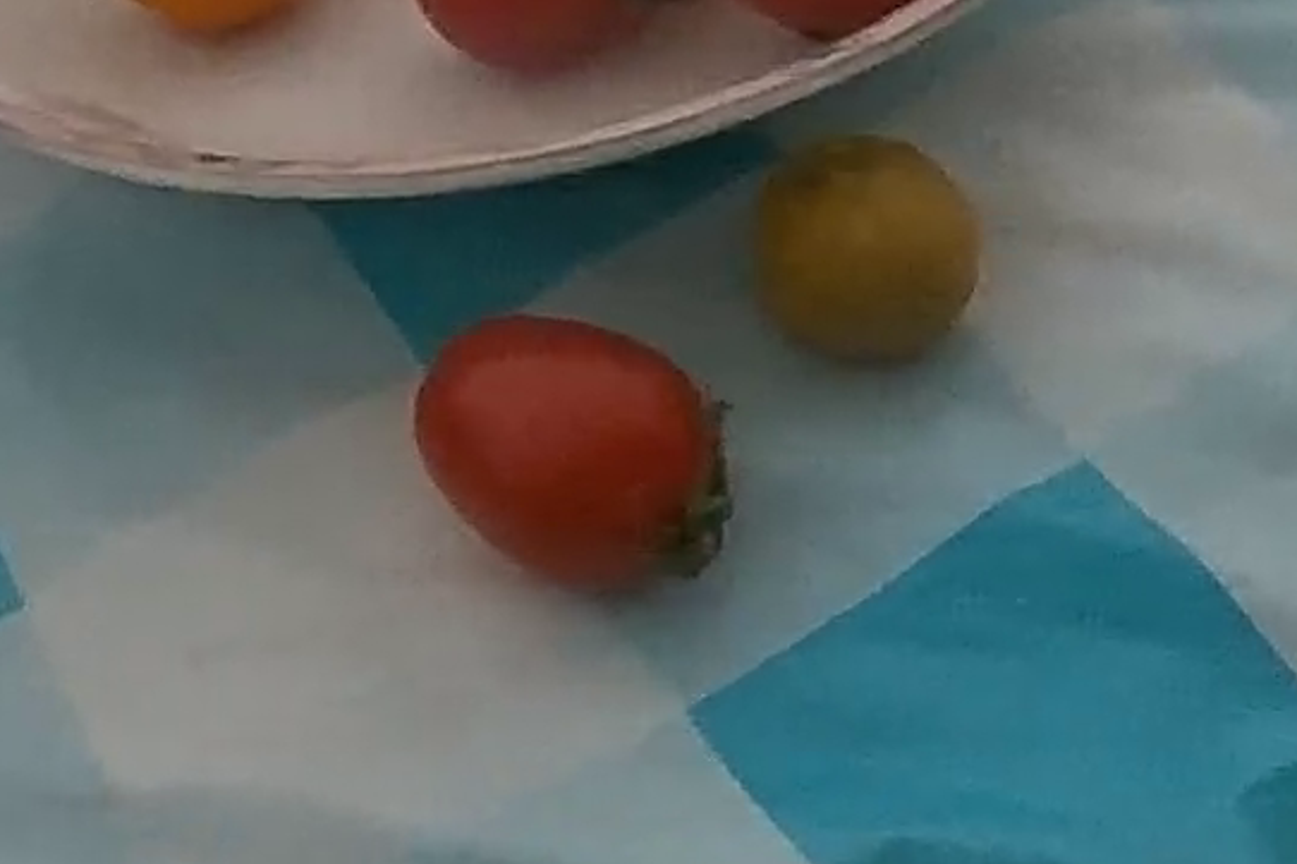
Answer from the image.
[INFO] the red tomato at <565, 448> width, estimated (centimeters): 3
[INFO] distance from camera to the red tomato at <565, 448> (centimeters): 18
